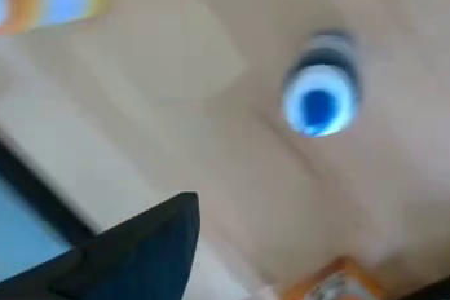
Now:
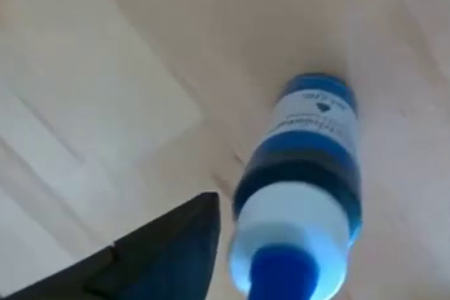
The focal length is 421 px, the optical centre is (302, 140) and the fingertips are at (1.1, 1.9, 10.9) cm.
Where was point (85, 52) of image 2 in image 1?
[170, 25]
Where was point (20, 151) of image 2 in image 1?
[117, 100]
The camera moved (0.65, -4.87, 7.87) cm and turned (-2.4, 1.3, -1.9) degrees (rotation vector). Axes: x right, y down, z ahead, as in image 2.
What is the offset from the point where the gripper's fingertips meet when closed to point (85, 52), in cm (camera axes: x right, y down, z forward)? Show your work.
Match in image 1: (170, 25)
Lens distortion: small
Without the rotation = (170, 25) rotated by (2.4, -1.3, 1.9) degrees = (162, 0)
Shift in x = 162 - 85 = 77 px
Pixels from centre = 162 - 302 = -140 px
Depth = (focal length × move right - pixels from centre × move ahead) / shift = (421 × 0.65 - (-140) × 7.87) / 77 = (273.65 - (-1101.8)) / 77 = 1375.45 / 77 = 17.9 cm
Right of the camera = (x - centre x) × depth / focal length = (85 - 302) × 17.9 / 421 = -9.2 cm
Down from the camera = (y - centre y) × depth / focal length = (52 - 140) × 17.9 / 421 = -3.7 cm
Offset = (right, down, depth) - fingertips = (-9.2, -3.7, 17.9) - (1.1, 1.9, 10.9) = (-10.3, -5.6, 7.0) cm
Between the fingers? no
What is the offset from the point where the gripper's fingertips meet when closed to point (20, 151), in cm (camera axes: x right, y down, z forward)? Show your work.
Match in image 1: (117, 100)
Lens distortion: small
Without the rotation = (117, 100) rotated by (2.4, -1.3, 1.9) degrees = (106, 75)
Shift in x = 106 - 20 = 86 px
Pixels from centre = 106 - 302 = -196 px
Depth = (focal length × move right - pixels from centre × move ahead) / shift = (421 × 0.65 - (-196) × 7.87) / 86 = (273.65 - (-1542.52)) / 86 = 1816.17 / 86 = 21.1 cm
Right of the camera = (x - centre x) × depth / focal length = (20 - 302) × 21.1 / 421 = -14.1 cm
Down from the camera = (y - centre y) × depth / focal length = (151 - 140) × 21.1 / 421 = 0.6 cm
Offset = (right, down, depth) - fingertips = (-14.1, 0.6, 21.1) - (1.1, 1.9, 10.9) = (-15.2, -1.3, 10.2) cm
Between the fingers? no
